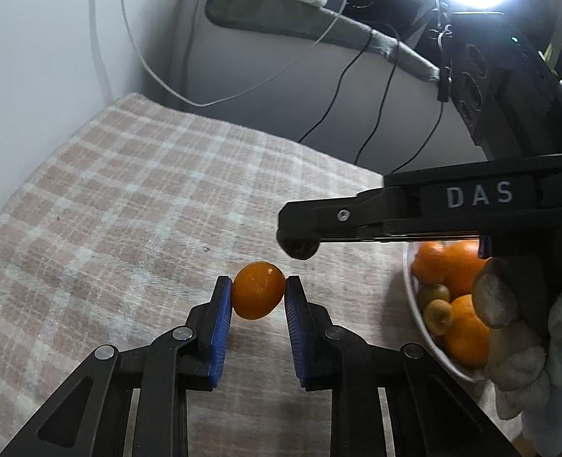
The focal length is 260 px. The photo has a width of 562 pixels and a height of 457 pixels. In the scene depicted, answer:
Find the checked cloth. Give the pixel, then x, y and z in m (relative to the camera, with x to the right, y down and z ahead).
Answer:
(115,198), at (-0.139, -0.025, 0.188)

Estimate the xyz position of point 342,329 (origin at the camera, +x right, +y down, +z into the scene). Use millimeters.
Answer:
(22, 35, 84)

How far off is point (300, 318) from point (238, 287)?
0.04 metres

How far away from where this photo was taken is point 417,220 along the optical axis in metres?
0.07

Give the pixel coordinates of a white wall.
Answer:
[9, 61]

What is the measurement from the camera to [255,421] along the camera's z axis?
0.12 metres

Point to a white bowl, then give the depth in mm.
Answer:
(425, 331), 164 mm

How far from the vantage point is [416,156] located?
478 millimetres

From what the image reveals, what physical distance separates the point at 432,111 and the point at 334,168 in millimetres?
277

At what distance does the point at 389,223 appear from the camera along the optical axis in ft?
0.24

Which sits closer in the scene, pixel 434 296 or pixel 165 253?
pixel 165 253

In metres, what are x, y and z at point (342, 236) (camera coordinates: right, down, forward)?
(0.027, 0.004, 0.113)

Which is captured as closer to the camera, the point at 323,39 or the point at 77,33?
the point at 77,33

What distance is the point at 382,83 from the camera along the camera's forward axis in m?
0.39

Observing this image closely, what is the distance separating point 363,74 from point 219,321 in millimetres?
451

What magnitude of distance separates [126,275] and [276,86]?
1.313 feet

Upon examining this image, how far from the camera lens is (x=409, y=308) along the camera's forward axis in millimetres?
220

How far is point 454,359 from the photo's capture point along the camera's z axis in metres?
0.17

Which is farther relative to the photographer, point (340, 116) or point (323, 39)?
point (340, 116)

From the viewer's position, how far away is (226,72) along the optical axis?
0.40m
